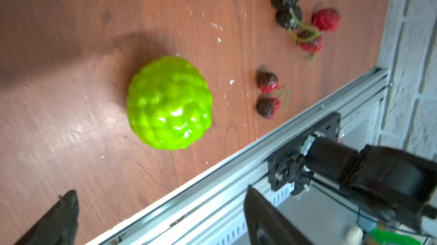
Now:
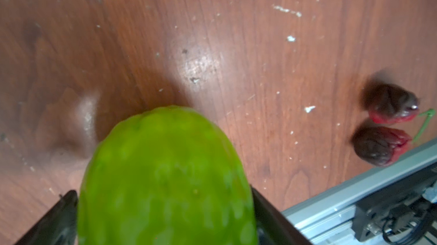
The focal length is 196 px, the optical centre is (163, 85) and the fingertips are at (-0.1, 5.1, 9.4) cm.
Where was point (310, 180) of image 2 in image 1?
[238, 134]
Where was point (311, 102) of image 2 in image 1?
[232, 77]
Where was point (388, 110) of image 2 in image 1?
[266, 81]
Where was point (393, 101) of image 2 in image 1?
[267, 77]
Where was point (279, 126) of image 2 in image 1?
[217, 90]
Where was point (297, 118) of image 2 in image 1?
[226, 86]
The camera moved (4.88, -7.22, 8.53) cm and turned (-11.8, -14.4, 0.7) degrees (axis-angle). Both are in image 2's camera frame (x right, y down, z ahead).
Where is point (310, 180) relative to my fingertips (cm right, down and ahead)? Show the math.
In image 1: (238, 134)
Lens distortion: small
Without the rotation = (238, 134) rotated by (11.8, 14.4, -0.7) degrees = (299, 95)
Shift in y = 95 - 180 = -85 px
Pixels from centre = 95 - 85 = 10 px
Depth = (focal length * move down - pixels from centre * move ahead) / shift = (196 * (-7.22) - 10 * 8.53) / (-85) = (-1415.12 - 85.3) / (-85) = -1500.42 / (-85) = 17.7 cm
Right of the camera ~ 13.3 cm
Down from the camera ~ 8.1 cm
From the fingertips = (right, down, depth) - fingertips = (13.3, 8.1, 17.7) - (-0.1, 5.1, 9.4) = (13.4, 3.0, 8.3) cm
Between the fingers? no
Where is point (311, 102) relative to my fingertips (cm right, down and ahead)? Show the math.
In image 1: (232, 77)
Lens distortion: small
Without the rotation = (232, 77) rotated by (11.8, 14.4, -0.7) degrees = (298, 30)
Shift in y = 30 - 102 = -72 px
Pixels from centre = 30 - 85 = -55 px
Depth = (focal length * move down - pixels from centre * move ahead) / shift = (196 * (-7.22) - (-55) * 8.53) / (-72) = (-1415.12 - (-469.15)) / (-72) = -945.97 / (-72) = 13.1 cm
Right of the camera = (x - centre x) * depth / focal length = (311 - 163) * 13.1 / 196 = 9.9 cm
Down from the camera = (y - centre y) * depth / focal length = (102 - 85) * 13.1 / 196 = 1.1 cm
From the fingertips = (right, down, depth) - fingertips = (9.9, 1.1, 13.1) - (-0.1, 5.1, 9.4) = (10.0, -4.0, 3.7) cm
Between the fingers? no
